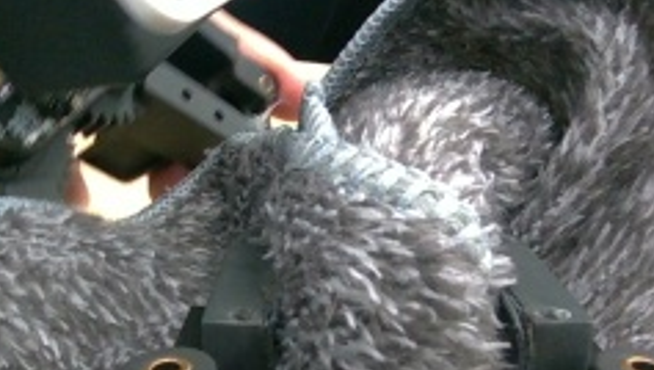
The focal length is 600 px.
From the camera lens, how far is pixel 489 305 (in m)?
0.075

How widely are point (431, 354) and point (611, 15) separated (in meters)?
0.075

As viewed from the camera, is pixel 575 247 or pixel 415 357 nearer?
pixel 415 357

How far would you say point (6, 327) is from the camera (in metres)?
0.084

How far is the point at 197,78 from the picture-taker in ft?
0.507

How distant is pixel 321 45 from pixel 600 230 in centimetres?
138.2

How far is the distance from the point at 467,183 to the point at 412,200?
0.122 feet

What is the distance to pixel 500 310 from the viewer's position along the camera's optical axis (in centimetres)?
7.6

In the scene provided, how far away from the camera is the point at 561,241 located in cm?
11.5

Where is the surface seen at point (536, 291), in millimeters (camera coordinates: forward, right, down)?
(77, 27, 14)

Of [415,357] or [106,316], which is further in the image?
[106,316]

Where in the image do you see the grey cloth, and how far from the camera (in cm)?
[387,307], 7.2 cm

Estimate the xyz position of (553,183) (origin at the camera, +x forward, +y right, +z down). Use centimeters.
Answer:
(11.6, 4.3, 0.0)

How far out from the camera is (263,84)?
16.5 centimetres

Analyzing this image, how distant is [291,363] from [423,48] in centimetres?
7.9

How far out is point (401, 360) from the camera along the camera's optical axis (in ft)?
0.233

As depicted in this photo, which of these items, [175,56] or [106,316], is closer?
[106,316]

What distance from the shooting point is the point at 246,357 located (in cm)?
7.3
